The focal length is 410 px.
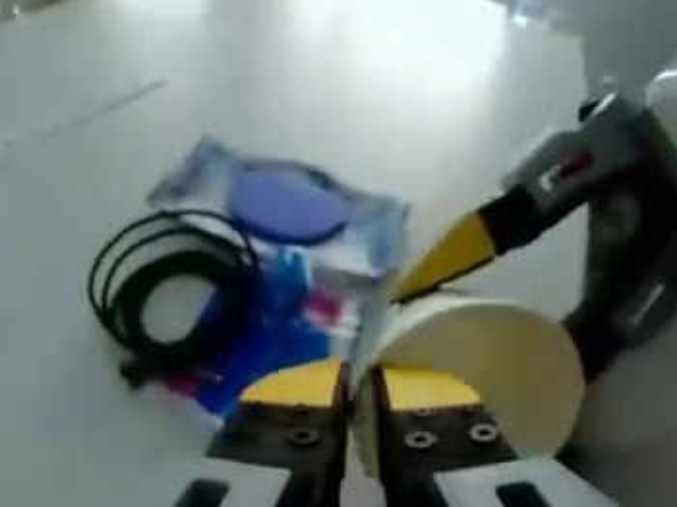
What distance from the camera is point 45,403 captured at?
0.658 feet

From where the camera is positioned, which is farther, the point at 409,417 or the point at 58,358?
the point at 58,358

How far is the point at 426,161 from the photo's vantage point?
0.46 metres

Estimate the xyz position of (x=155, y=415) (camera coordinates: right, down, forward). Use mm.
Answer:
(-110, 102, 220)

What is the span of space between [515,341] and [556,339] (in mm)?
14

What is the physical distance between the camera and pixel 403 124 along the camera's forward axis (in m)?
0.51

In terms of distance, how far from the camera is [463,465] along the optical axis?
6.8 cm

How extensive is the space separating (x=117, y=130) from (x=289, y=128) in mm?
201

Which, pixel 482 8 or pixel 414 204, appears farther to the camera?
pixel 482 8

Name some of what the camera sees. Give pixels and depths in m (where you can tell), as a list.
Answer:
- round blue lid (287,206): 0.348 m
- coiled black cable (176,287)
- white table (12,122): 0.370 m

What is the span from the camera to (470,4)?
1.37 meters

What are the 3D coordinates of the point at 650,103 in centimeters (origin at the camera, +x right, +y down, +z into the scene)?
(11.3, -4.9, 10.9)

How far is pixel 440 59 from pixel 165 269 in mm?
686

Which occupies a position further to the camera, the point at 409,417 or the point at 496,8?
the point at 496,8

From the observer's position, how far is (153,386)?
0.761 ft

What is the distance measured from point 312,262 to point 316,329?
0.06 m

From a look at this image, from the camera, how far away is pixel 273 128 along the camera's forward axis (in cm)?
44.9

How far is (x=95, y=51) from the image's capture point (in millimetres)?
527
